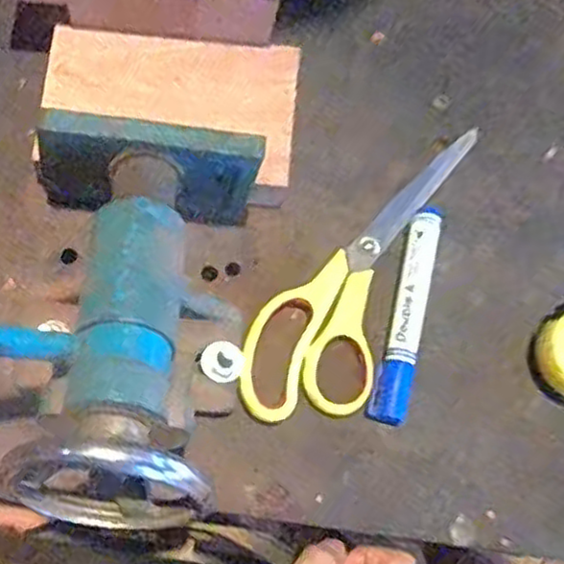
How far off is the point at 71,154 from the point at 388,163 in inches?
8.46

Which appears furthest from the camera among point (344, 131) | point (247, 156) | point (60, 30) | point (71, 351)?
point (344, 131)

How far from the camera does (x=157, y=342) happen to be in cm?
32.8

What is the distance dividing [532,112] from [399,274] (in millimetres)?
156

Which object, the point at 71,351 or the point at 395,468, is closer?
the point at 71,351

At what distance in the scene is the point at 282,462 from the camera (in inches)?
16.43

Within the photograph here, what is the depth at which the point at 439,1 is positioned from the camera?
54.1 centimetres

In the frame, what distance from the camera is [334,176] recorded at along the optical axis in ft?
1.591

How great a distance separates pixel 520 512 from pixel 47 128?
0.344 meters

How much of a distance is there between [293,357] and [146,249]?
0.425ft

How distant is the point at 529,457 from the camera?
0.448m

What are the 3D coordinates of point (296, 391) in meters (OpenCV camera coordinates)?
(0.006, 0.066, 0.421)

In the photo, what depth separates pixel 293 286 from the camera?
1.480ft

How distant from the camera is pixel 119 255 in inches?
13.28

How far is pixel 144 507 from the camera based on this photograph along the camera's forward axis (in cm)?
32.0

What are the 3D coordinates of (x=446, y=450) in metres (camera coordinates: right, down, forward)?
(0.093, 0.102, 0.441)

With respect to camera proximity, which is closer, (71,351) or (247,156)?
(71,351)

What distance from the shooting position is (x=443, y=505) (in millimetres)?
429

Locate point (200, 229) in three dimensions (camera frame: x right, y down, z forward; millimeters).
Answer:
(-54, -32, 453)

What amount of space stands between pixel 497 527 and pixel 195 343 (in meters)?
0.202

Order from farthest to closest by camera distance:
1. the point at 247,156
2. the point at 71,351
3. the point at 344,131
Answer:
the point at 344,131 > the point at 247,156 > the point at 71,351

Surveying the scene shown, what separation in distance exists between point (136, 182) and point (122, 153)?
1.8cm
